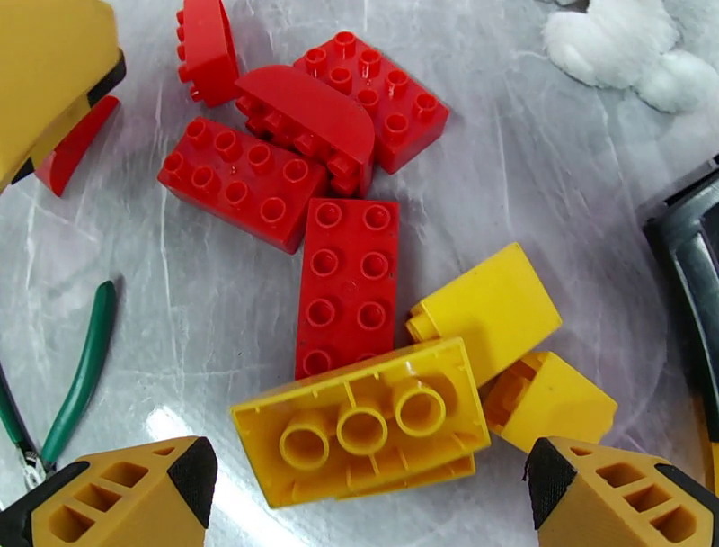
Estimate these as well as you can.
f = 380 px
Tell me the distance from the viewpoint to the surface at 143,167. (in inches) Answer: 5.9 in
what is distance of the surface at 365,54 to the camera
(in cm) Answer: 13.8 cm
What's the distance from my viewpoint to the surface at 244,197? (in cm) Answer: 12.3 cm
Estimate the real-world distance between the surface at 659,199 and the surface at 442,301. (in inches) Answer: 6.0 in
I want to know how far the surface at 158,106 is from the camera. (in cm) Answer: 15.7 cm
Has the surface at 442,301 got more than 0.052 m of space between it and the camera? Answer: yes
